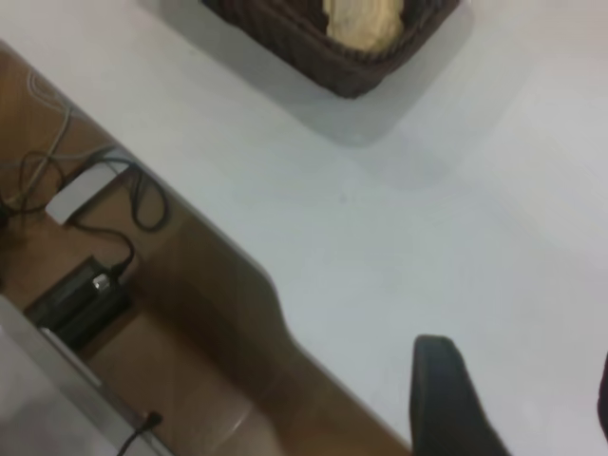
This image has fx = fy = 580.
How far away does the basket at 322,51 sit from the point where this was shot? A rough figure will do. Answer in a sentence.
The camera sees the basket at 322,51 at a depth of 39 cm.
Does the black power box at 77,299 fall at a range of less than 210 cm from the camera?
yes
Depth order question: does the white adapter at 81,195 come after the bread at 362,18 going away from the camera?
yes
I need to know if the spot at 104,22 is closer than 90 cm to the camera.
yes
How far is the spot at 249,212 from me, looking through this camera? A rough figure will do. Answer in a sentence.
The distance from the camera to the spot at 249,212 is 45 cm.
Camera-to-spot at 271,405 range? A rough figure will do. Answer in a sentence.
In camera coordinates, the spot at 271,405 has a depth of 123 cm.
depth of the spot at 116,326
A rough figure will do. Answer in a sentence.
The spot at 116,326 has a depth from the camera of 129 cm.
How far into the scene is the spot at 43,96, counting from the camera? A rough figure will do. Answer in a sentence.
The depth of the spot at 43,96 is 151 cm.
